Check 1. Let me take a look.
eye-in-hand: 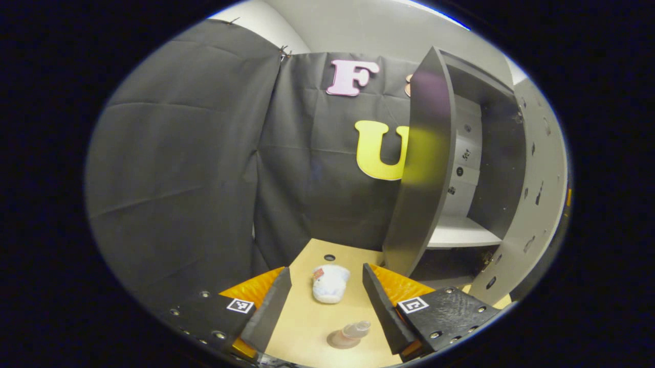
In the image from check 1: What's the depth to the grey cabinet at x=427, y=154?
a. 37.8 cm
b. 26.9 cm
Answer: a.
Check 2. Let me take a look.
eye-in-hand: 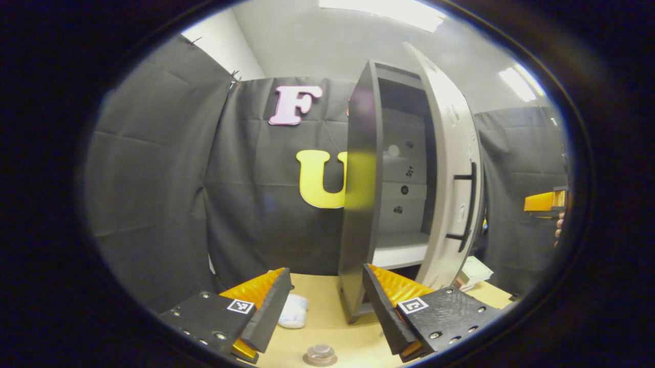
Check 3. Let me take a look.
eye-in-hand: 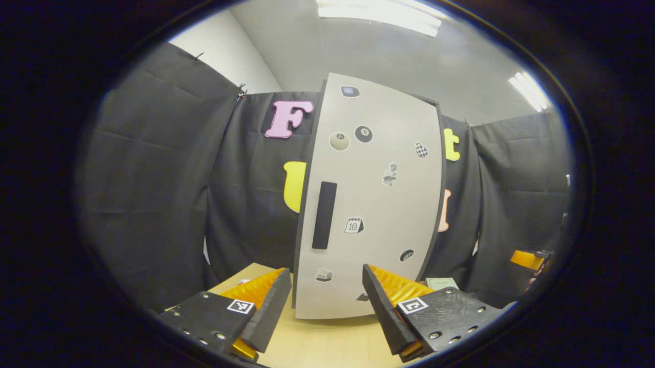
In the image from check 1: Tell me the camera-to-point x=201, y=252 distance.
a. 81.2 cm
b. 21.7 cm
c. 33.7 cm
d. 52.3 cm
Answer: d.
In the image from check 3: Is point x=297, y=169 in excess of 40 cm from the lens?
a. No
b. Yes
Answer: b.
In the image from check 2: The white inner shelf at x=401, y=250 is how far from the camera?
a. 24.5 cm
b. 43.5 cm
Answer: b.
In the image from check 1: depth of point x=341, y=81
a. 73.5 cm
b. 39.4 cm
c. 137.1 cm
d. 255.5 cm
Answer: a.
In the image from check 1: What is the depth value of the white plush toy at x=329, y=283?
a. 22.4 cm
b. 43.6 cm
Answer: b.
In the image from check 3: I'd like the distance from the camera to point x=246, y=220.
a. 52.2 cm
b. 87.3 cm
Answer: b.
